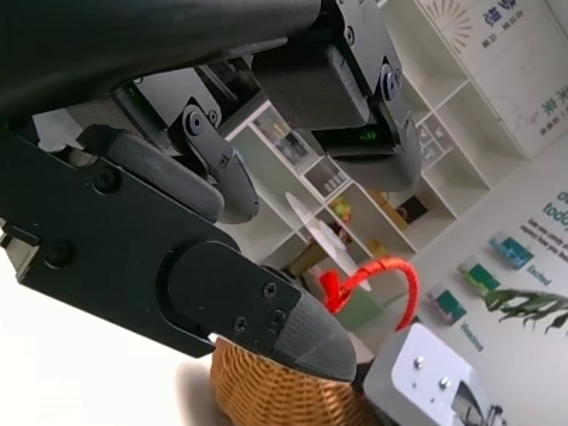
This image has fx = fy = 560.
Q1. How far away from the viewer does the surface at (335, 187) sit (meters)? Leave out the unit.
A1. 4.051

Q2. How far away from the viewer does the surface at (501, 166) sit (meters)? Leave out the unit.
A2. 4.085

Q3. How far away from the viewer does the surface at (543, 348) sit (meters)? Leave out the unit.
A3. 2.873

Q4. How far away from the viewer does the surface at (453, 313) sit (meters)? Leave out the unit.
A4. 3.490

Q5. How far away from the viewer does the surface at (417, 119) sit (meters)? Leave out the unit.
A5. 3.924

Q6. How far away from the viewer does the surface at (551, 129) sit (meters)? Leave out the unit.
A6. 3.887

